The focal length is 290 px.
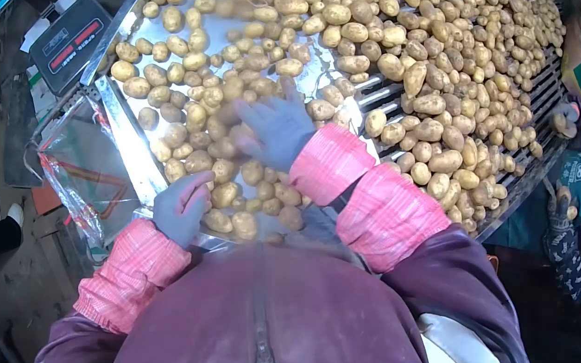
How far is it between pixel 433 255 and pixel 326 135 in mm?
193

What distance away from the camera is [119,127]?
16.42 inches

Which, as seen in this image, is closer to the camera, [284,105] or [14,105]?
[284,105]

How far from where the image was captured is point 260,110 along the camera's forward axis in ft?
1.278

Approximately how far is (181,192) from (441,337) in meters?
0.347

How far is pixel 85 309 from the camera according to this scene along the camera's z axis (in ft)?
0.858

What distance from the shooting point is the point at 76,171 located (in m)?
0.574

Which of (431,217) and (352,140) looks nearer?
(431,217)

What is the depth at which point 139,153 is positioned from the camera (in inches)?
16.86

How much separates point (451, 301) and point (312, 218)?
31.8 centimetres

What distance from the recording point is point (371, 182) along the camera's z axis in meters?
0.344

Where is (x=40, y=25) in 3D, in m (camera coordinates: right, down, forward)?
(-0.963, -0.617, 0.660)

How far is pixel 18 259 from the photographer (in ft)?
3.293

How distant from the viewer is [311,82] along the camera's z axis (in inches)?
19.77

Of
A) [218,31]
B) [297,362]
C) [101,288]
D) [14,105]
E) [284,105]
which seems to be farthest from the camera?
[14,105]

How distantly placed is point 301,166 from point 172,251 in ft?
0.671

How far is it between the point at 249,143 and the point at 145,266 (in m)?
0.220

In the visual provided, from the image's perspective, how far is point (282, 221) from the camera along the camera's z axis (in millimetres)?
486

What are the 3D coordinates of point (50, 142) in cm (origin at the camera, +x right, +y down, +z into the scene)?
(-48.8, -7.5, 42.6)

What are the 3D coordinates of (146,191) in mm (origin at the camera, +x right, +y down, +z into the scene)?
(-247, 20, 449)

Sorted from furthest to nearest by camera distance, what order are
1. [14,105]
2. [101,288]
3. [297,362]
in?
[14,105] > [101,288] > [297,362]

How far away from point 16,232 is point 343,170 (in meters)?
1.685
